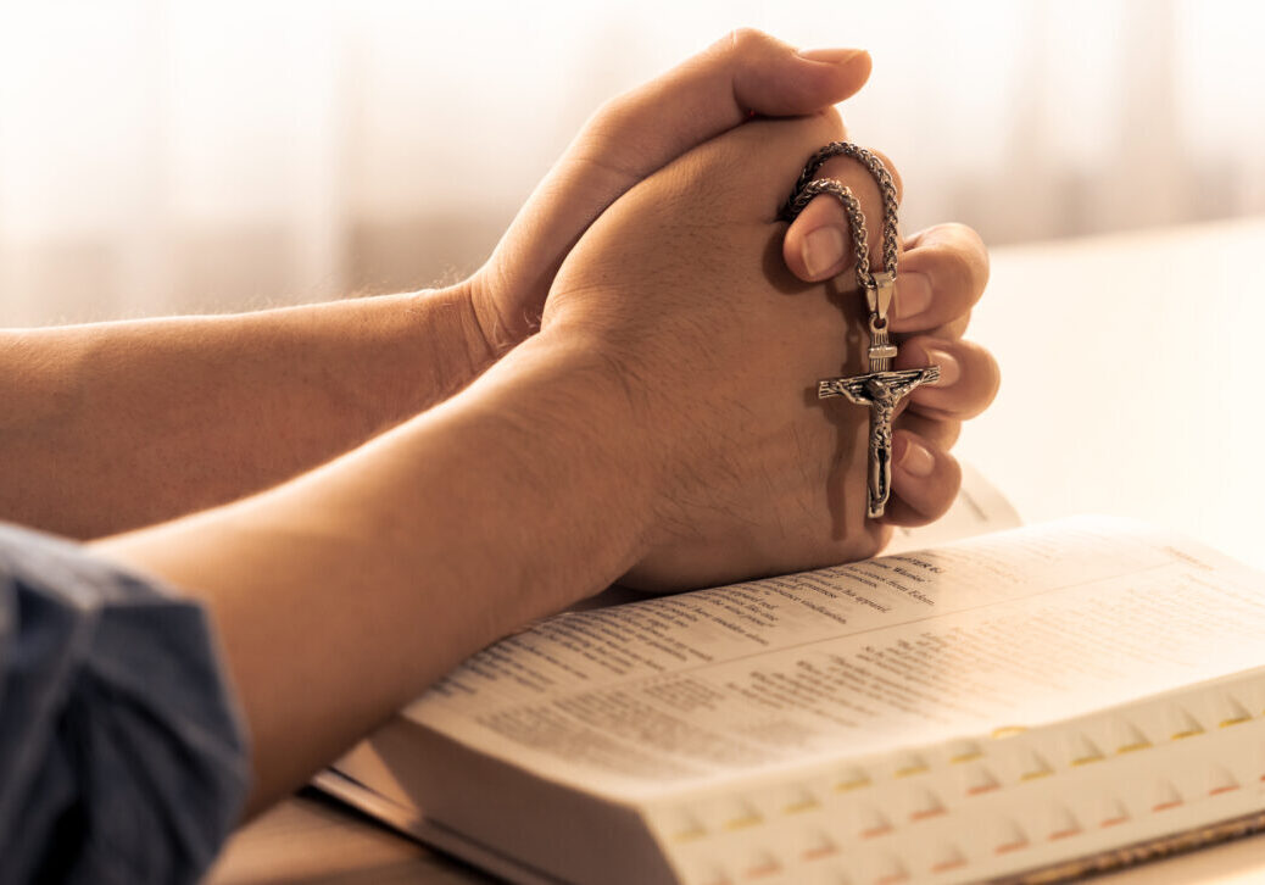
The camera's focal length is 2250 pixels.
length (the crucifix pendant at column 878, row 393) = 0.05 meters
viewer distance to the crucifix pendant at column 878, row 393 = 0.45 meters
